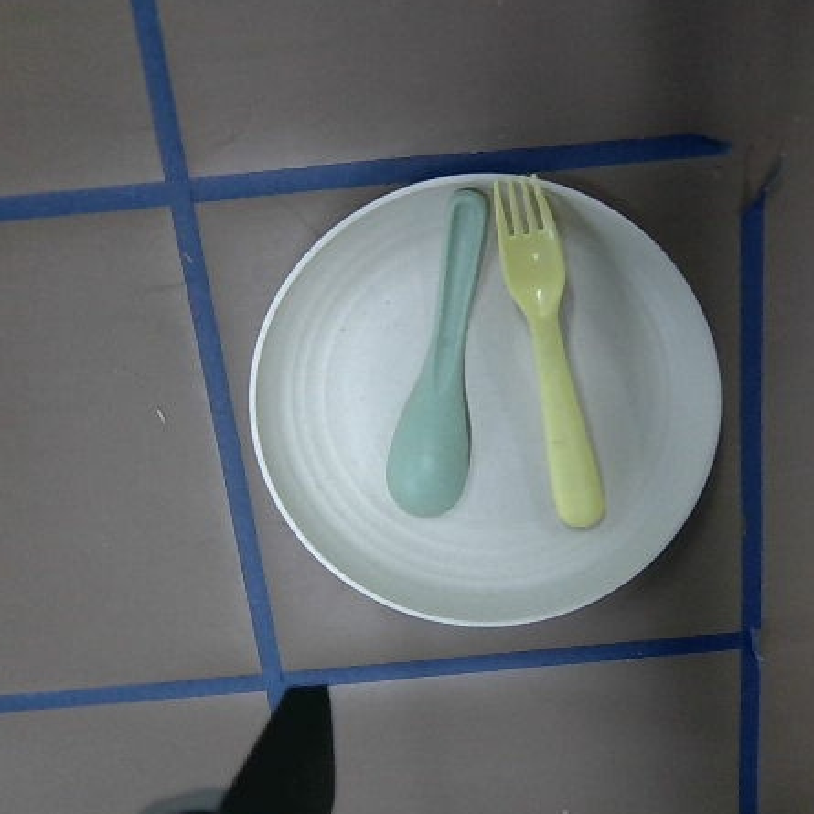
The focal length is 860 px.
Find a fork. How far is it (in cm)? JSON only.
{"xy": [527, 235], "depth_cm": 34.7}
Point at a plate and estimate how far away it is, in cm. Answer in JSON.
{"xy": [344, 335], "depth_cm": 37.2}
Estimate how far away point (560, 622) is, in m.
0.429
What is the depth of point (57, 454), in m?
0.391
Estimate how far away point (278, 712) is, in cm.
12.5
